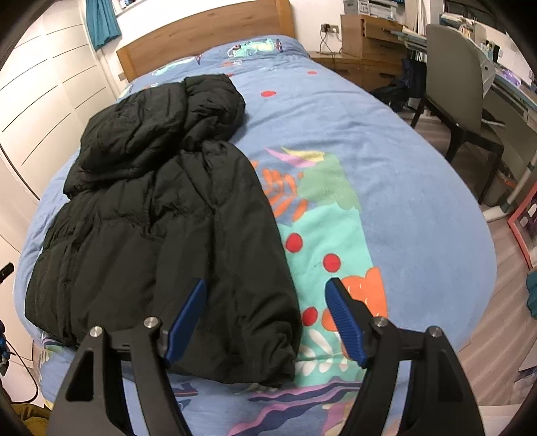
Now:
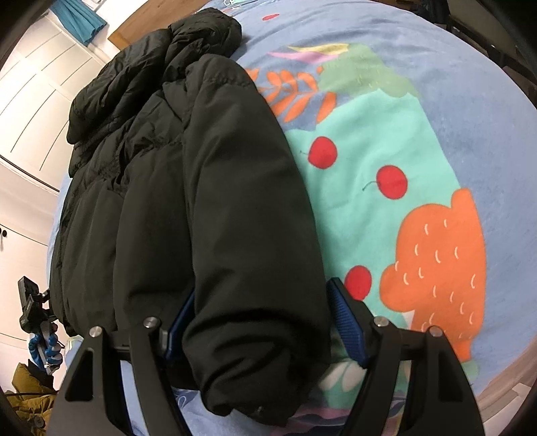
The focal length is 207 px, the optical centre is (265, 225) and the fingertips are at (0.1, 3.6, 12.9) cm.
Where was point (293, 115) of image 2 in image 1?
[279, 213]
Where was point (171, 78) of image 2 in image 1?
[187, 147]
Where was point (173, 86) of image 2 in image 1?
[193, 159]
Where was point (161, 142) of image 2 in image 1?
[185, 210]
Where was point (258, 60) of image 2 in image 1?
[257, 153]
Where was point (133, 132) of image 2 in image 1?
[159, 193]
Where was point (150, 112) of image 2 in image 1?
[174, 179]
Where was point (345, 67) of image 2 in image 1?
[317, 177]
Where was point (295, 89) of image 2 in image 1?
[281, 190]
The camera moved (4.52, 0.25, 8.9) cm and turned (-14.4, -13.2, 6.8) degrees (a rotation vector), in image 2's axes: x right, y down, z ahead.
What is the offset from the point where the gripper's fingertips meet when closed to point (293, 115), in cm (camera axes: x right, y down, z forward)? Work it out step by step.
In image 1: (279, 213)
Lens distortion: too large to triangulate
Depth ≈ 14.1 cm
Right of the camera ≈ 2.1 cm
Down from the camera ≈ -8.4 cm
From the fingertips = (right, down, depth) - fingertips = (2.1, -8.4, 14.1) - (0.1, 3.6, 12.9) = (2.0, -12.0, 1.2) cm
Would the fingertips close on that exact spot? no
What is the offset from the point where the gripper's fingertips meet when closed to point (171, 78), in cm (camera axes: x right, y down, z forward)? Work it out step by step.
In image 1: (187, 147)
Lens distortion: too large to triangulate
Depth ≈ 19.7 cm
Right of the camera ≈ -12.3 cm
Down from the camera ≈ -19.2 cm
From the fingertips = (right, down, depth) - fingertips = (-12.3, -19.2, 19.7) - (0.1, 3.6, 12.9) = (-12.4, -22.8, 6.8) cm
Would the fingertips close on that exact spot? no
